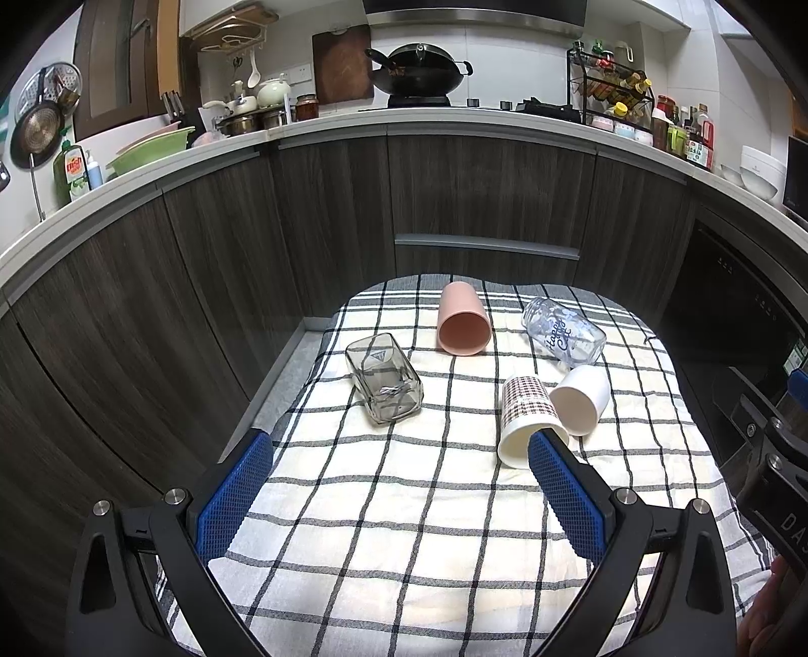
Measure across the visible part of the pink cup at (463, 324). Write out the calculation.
Physical span: about 11.5 cm
Edges: (463, 281), (463, 356)
Apparent span = 356 - 281 = 75 px
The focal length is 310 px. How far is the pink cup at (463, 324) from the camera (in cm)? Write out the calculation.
Distance = focal length * physical span / apparent span = 310 * 11.5 / 75 = 47.5 cm
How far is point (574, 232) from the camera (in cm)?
80.0
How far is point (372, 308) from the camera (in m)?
0.54
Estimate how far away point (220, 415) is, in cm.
72.9
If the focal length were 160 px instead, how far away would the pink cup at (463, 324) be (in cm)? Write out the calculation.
Distance = focal length * physical span / apparent span = 160 * 11.5 / 75 = 24.5 cm
